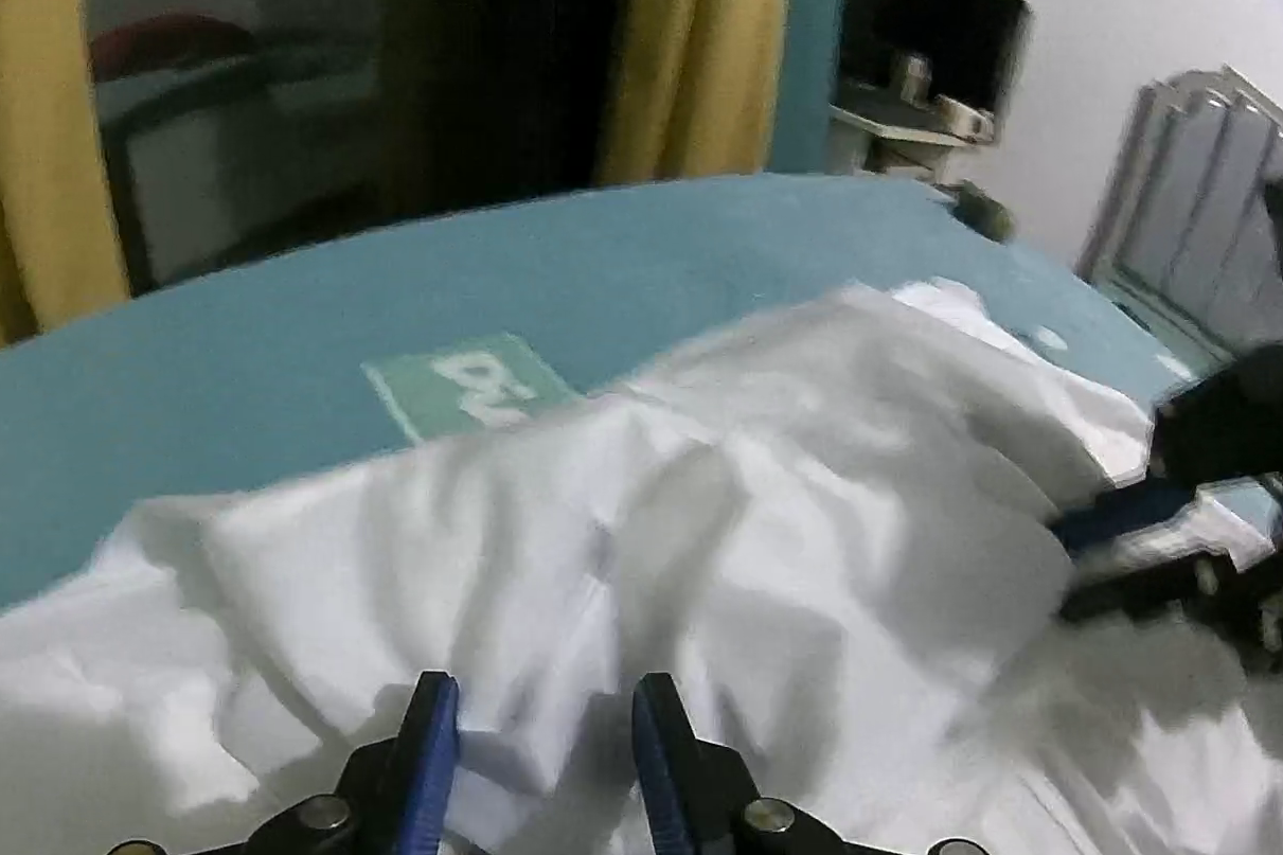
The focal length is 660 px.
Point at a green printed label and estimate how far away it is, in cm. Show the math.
Pixel: (469, 385)
Endpoints: (383, 405), (551, 368)
Apparent size = √((551 − 383)² + (405 − 368)²) = 172 px
True size ≈ 5.4 cm
Depth = focal length × true size ÷ apparent size = 660 × 5.4 ÷ 172 = 20.7 cm
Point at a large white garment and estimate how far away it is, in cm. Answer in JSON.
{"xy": [766, 570], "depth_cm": 13.4}
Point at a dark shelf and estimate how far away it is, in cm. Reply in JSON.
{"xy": [936, 40], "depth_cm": 101.9}
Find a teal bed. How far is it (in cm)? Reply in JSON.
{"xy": [215, 401], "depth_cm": 18.2}
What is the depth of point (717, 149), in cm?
69.7
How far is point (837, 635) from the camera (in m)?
0.129
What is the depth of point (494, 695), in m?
0.117
